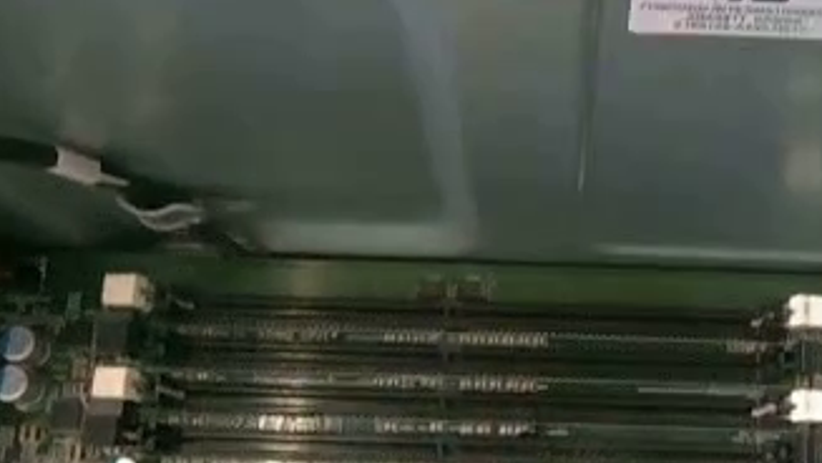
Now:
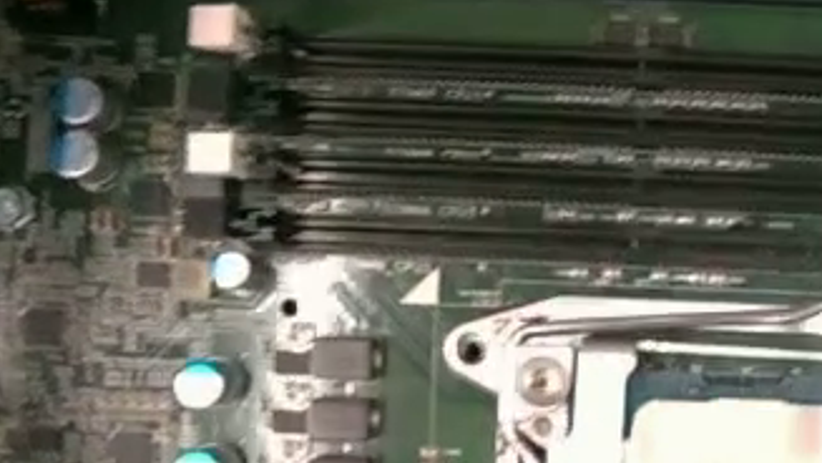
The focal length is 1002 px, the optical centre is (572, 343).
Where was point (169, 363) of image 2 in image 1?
out of view
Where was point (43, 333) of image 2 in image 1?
out of view
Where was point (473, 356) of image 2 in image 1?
out of view
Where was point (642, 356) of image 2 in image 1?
out of view
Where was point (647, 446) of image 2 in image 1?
out of view
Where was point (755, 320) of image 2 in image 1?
out of view
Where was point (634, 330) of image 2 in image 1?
out of view
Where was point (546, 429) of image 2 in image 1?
out of view
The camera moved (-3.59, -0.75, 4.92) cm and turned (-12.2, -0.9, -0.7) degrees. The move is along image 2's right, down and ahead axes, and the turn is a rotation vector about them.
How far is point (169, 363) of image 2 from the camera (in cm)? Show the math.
Same point in image 1: out of view, so can't triangulate
Estimated depth ~ 17.3 cm
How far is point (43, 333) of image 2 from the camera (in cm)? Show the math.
Same point in image 1: out of view, so can't triangulate
Estimated depth ~ 17.3 cm
